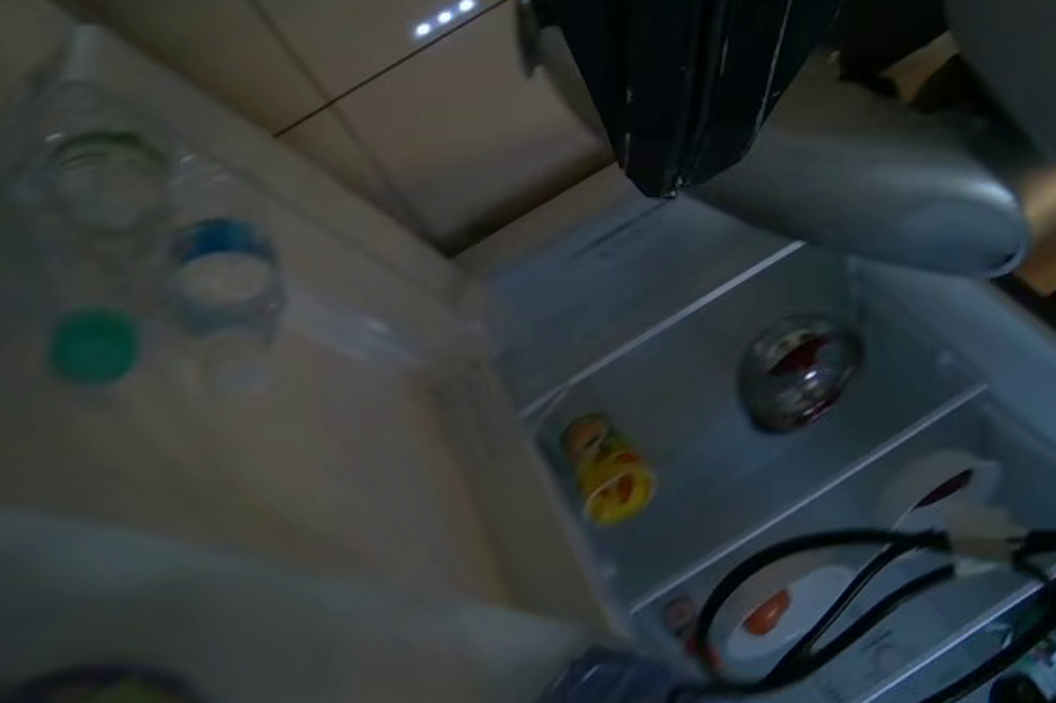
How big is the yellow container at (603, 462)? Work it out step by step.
Physical size ~ 11.3 cm
Opposite edges: (582, 419), (630, 516)
Size in pixels = sqrt((630 - 582)**2 + (516 - 419)**2) = 108 px
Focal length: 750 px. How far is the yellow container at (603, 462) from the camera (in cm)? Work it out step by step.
Depth = focal length * physical size / size in pixels = 750 * 11.3 / 108 = 78.5 cm
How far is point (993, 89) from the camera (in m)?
0.30
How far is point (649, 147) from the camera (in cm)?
9.4
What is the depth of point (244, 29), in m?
0.72
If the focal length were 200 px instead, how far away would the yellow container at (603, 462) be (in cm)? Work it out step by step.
Depth = focal length * physical size / size in pixels = 200 * 11.3 / 108 = 20.9 cm
